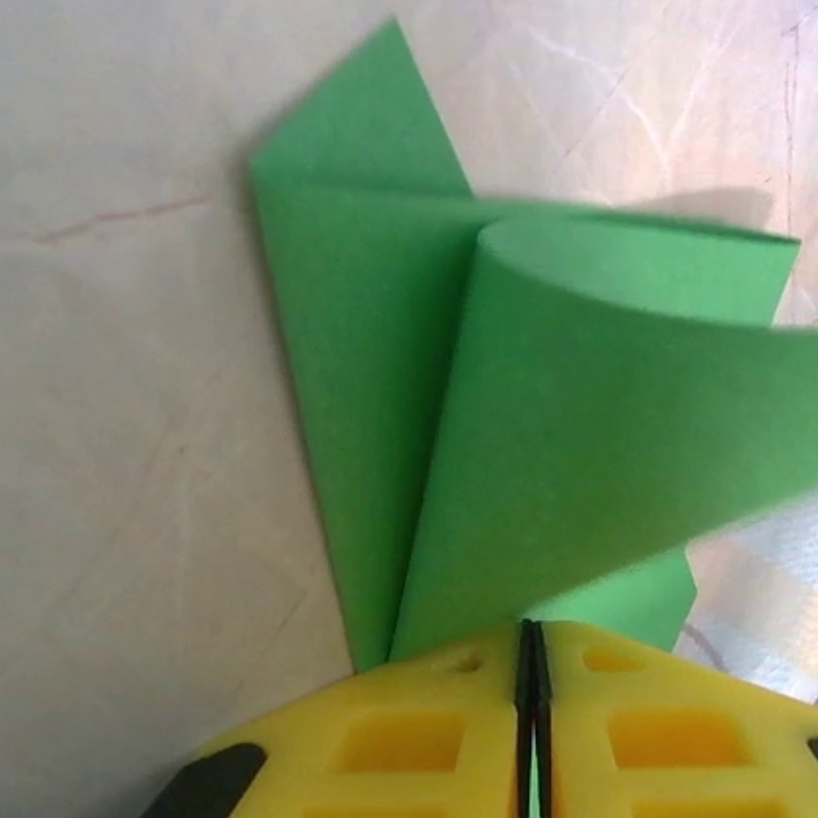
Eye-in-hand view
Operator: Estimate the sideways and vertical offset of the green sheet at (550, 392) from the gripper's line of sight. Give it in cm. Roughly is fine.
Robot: Pointing the fingers straight at the green sheet at (550, 392) calls for a shift of 0 cm to the right and 4 cm up.
